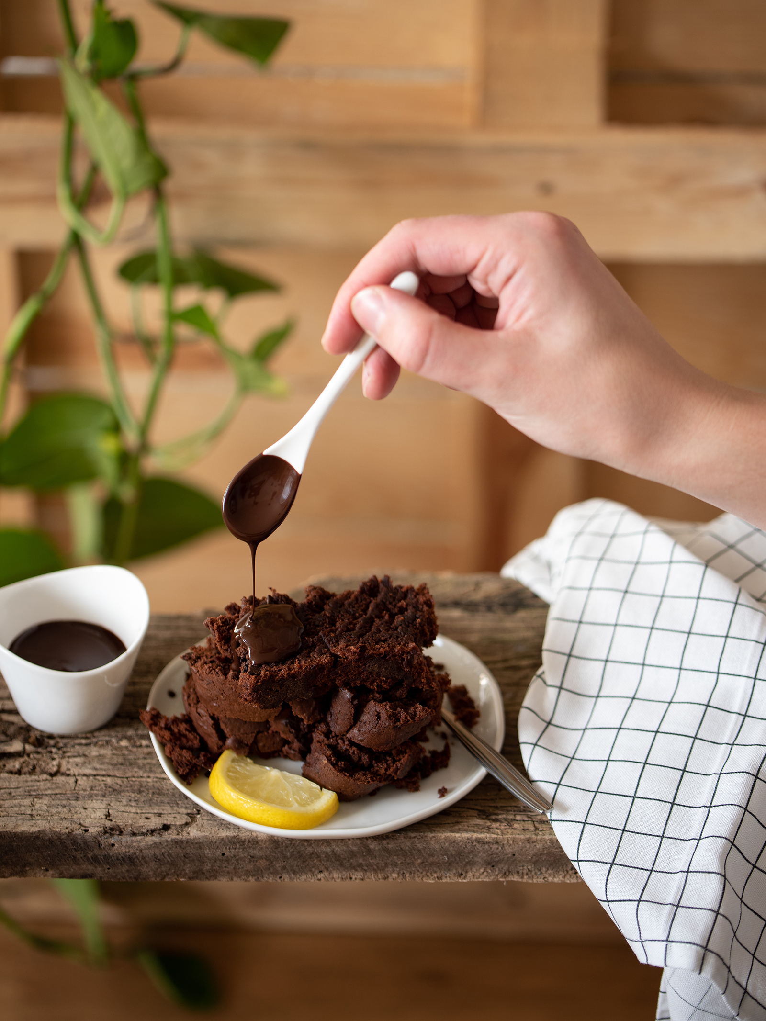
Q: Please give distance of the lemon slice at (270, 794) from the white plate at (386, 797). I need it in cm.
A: 5.3 cm
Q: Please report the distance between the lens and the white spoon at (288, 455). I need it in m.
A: 0.588 m
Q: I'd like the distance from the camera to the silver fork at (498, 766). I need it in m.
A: 0.551 m
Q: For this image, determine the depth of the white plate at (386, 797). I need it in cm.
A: 54.5 cm
